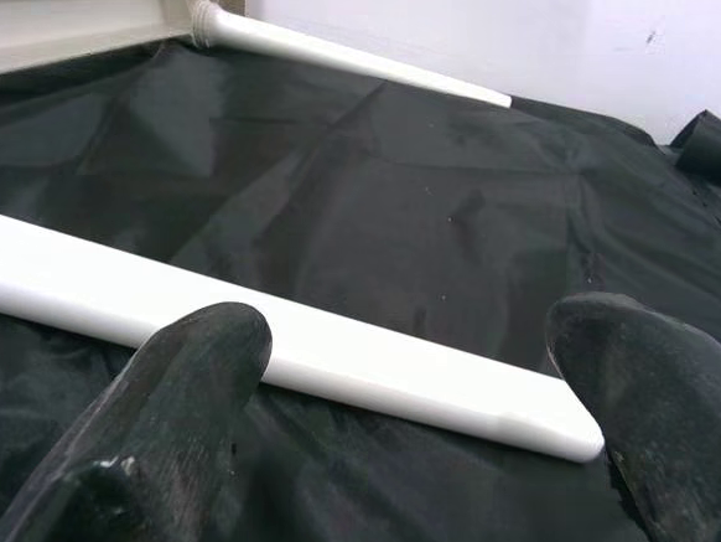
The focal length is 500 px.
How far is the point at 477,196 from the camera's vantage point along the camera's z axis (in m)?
0.314

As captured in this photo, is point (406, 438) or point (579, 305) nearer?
point (579, 305)

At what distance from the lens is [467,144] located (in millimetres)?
405

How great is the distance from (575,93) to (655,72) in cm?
9.5

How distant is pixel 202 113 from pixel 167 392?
33.2cm

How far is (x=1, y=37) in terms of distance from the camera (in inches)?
13.38

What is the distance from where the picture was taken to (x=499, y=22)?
62.9 cm

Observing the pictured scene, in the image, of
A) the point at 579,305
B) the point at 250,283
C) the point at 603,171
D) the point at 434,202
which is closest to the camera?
the point at 579,305

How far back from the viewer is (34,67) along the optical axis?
14.71 inches

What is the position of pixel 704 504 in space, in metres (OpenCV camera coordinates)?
(0.043, 0.029, 0.061)

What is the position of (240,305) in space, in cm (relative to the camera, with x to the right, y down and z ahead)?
(-2.2, 0.6, 9.4)

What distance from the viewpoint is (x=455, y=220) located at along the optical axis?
0.283m

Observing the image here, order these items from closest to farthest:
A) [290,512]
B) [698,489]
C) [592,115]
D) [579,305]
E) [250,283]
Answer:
[698,489]
[579,305]
[290,512]
[250,283]
[592,115]

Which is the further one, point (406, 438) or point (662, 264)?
point (662, 264)

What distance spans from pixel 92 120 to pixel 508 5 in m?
0.527

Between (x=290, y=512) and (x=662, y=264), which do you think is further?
(x=662, y=264)

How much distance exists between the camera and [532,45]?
630 millimetres

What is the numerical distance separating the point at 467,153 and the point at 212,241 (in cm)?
23.7

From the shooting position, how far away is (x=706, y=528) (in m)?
0.061

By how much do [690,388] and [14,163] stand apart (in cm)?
28.4

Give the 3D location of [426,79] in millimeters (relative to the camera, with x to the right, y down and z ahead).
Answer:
(76, -221, 573)

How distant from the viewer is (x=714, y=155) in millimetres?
496
